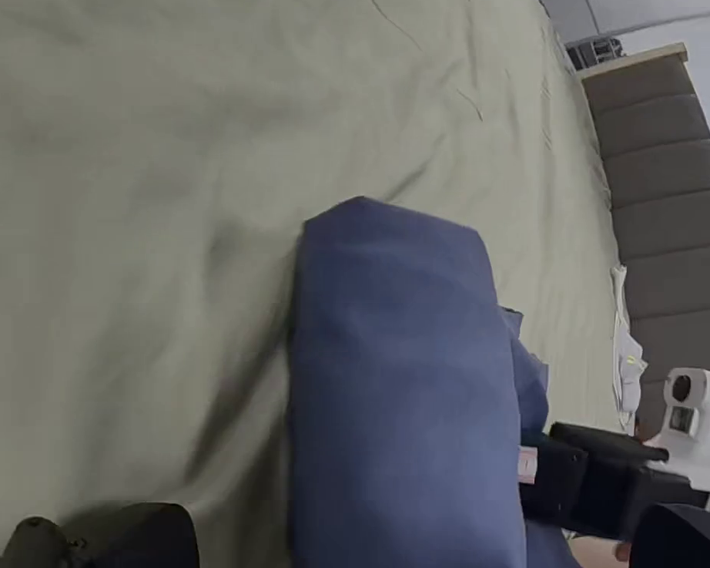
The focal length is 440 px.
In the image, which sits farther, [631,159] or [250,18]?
[631,159]

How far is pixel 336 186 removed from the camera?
0.17 metres

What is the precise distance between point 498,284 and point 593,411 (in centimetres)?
35.1

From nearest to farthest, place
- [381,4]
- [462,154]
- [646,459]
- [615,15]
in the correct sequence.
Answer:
1. [646,459]
2. [381,4]
3. [462,154]
4. [615,15]

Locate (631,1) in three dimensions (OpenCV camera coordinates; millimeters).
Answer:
(1762, -1956, 2139)

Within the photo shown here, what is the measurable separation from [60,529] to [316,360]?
0.268ft

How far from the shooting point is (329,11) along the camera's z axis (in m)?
0.18

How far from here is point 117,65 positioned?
0.10m

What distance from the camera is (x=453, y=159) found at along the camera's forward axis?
26.0cm

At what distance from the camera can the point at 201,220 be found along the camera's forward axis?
11.9cm

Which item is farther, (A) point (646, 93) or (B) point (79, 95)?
(A) point (646, 93)

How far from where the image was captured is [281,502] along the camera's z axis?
12.1 cm

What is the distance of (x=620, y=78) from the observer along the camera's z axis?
1101 millimetres

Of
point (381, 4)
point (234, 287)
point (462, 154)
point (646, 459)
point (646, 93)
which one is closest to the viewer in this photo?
point (234, 287)

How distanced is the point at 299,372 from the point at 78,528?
0.244 feet

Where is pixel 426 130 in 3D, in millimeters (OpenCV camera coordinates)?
(39, -88, 238)

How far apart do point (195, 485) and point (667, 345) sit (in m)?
1.14

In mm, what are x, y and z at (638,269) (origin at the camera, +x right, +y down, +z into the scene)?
(734, -46, 977)

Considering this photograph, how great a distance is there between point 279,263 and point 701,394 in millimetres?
210

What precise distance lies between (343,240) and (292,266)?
0.02 metres

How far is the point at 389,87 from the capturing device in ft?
0.70

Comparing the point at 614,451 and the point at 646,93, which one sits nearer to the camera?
the point at 614,451

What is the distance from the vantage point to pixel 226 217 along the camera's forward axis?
4.95 inches
